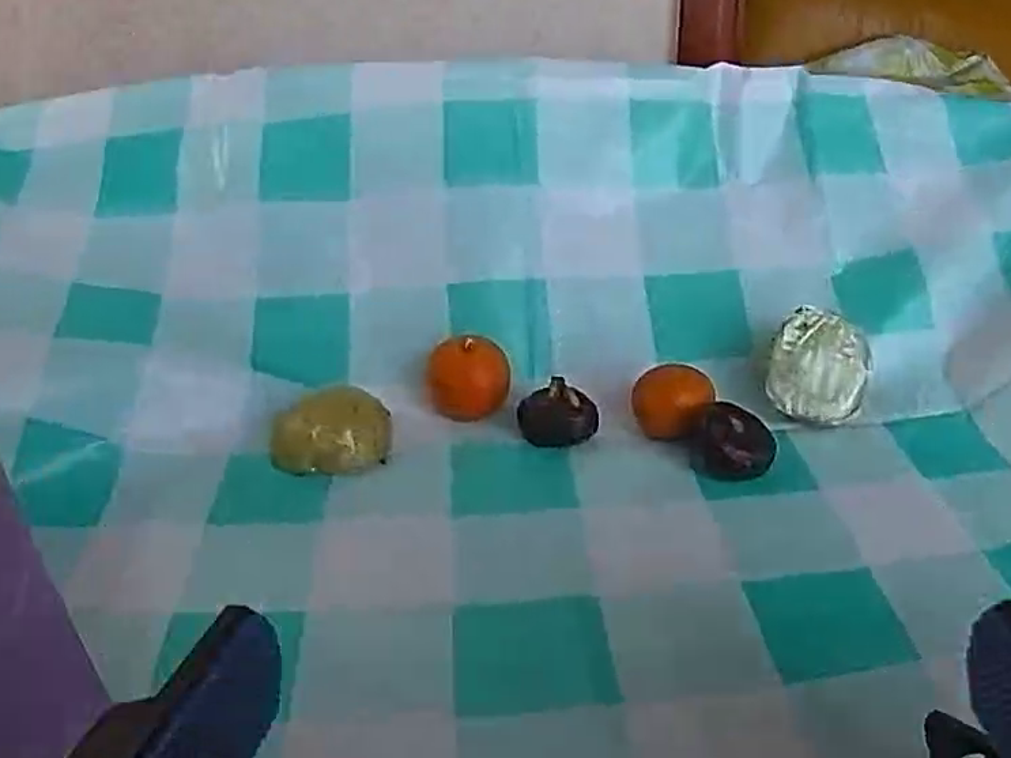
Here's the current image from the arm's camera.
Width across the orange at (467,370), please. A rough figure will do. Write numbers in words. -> four centimetres
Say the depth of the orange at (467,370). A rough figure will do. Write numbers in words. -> forty-two centimetres
